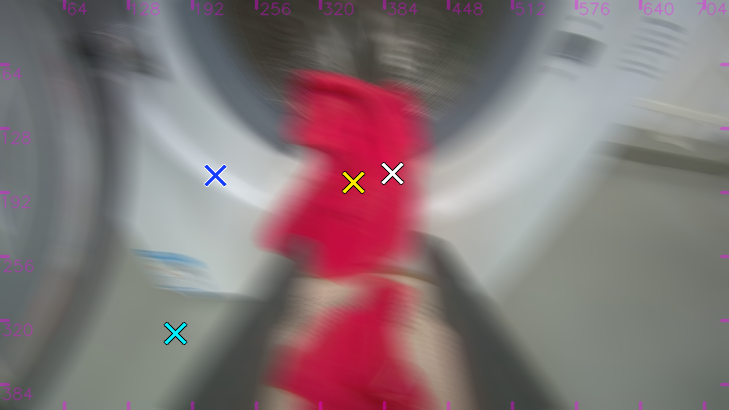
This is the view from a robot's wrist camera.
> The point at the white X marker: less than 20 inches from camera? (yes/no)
yes
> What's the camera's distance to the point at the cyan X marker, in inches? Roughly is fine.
around 18 inches
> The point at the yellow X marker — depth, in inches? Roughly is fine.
around 11 inches
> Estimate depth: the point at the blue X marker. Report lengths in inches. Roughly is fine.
around 13 inches
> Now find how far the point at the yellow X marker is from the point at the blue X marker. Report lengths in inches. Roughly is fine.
around 7 inches
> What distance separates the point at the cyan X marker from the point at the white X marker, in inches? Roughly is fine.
around 18 inches
